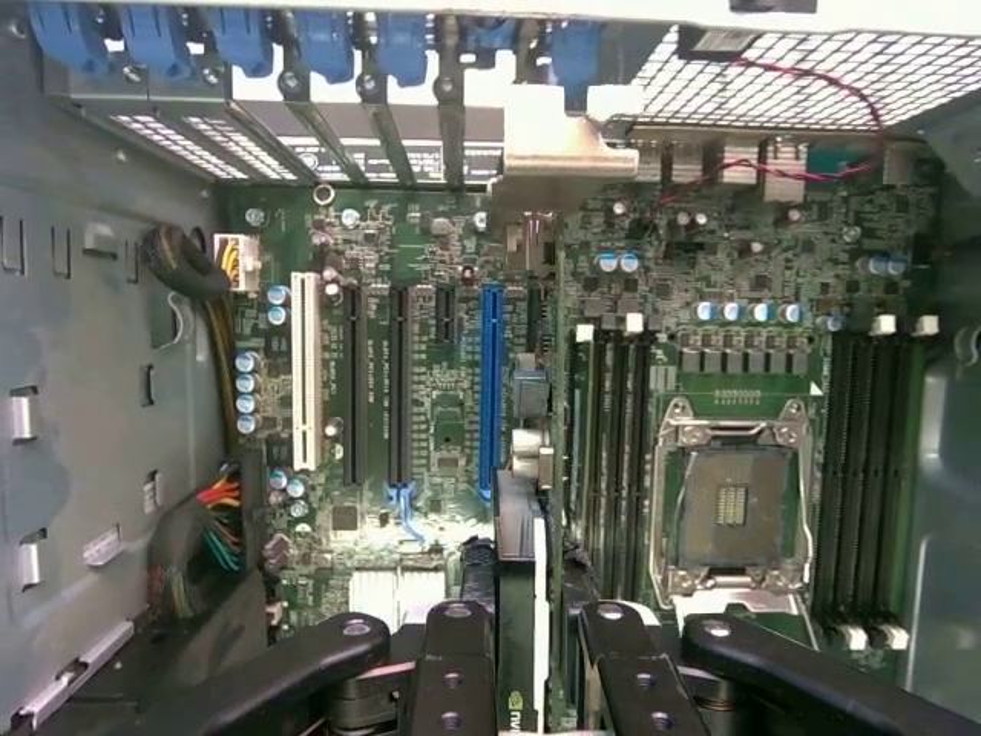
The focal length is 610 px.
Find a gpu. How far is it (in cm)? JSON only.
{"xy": [520, 604], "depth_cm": 12.8}
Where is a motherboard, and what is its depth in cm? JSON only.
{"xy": [445, 413], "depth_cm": 27.6}
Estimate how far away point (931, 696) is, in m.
0.281
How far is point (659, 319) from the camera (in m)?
0.258
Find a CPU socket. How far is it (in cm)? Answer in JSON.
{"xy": [733, 508], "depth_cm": 28.6}
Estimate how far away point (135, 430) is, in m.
0.205
